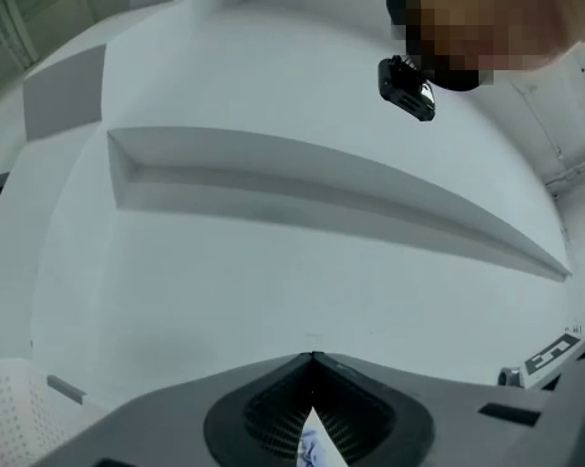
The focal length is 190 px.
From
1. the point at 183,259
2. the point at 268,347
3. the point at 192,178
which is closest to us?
the point at 268,347

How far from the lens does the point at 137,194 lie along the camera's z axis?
46.5cm

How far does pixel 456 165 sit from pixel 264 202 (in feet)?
2.33

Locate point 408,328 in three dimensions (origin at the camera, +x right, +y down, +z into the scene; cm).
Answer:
(35.8, 28.5, 46.8)

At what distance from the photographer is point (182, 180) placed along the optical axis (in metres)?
0.50

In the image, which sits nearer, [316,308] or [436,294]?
[316,308]

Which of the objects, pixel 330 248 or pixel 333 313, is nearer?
pixel 333 313

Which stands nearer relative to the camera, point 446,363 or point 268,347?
point 268,347

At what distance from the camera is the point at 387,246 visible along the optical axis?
55.6 cm

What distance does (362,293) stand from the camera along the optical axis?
48.3cm

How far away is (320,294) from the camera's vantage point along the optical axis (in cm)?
46.1

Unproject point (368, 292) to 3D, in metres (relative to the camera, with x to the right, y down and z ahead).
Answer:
(0.216, 0.164, 0.488)

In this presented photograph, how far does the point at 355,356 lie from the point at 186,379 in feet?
1.40

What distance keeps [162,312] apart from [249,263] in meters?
0.24

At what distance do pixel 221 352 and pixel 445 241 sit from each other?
862mm

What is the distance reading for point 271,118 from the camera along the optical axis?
16.89 inches

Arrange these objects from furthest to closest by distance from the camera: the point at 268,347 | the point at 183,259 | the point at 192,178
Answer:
1. the point at 192,178
2. the point at 183,259
3. the point at 268,347

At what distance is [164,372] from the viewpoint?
32.3 cm

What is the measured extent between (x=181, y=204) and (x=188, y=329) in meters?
0.32

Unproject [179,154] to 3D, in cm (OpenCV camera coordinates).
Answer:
(-30.4, -22.0, 46.8)

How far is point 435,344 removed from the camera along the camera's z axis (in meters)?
0.46

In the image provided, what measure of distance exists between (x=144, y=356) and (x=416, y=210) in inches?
37.75

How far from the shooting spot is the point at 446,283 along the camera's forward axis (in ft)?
1.83
